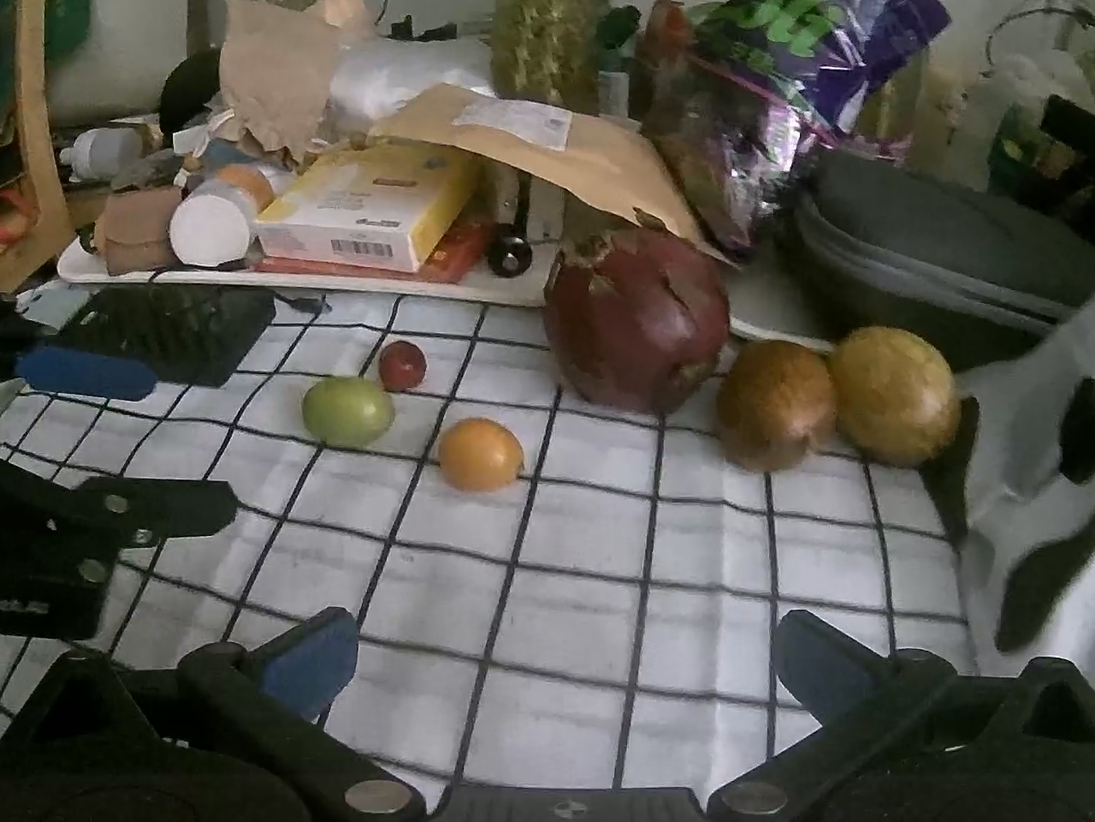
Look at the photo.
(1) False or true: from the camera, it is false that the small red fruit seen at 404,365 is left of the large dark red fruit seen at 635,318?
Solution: false
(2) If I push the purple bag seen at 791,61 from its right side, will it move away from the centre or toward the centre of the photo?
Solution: toward the centre
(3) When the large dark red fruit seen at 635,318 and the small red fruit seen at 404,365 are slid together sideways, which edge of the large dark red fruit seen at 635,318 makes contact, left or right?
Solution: left
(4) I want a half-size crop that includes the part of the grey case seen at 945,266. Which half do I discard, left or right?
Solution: left
